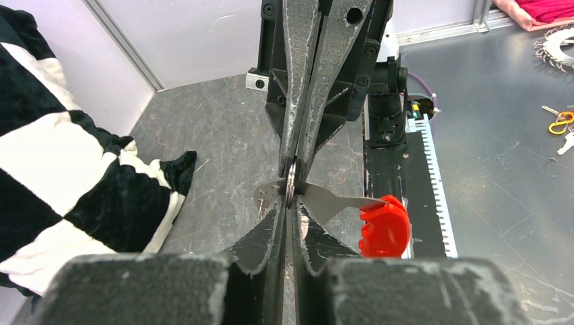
(1) Which one is less deep in the scene, the surface at (275,82) or the surface at (3,133)?
Solution: surface at (275,82)
(2) Which one is less deep in the scene, the surface at (349,28) or the surface at (545,229)?
Solution: surface at (349,28)
(3) Which one is less deep in the scene, the surface at (345,43) or the surface at (413,109)?
Solution: surface at (345,43)
